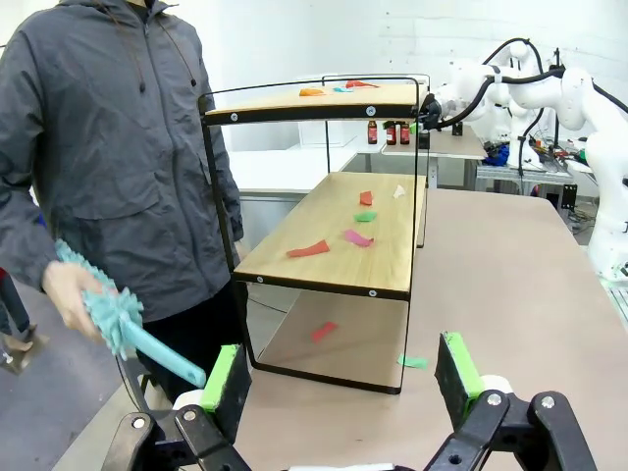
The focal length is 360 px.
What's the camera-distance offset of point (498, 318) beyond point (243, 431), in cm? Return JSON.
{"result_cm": 13.9}
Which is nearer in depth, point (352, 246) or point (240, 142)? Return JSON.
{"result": "point (352, 246)"}
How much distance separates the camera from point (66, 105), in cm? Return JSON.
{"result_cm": 39.1}
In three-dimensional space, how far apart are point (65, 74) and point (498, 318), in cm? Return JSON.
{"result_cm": 75.3}
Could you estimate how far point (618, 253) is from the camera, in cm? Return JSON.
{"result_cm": 72.8}
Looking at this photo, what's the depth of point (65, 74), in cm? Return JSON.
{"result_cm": 37.0}
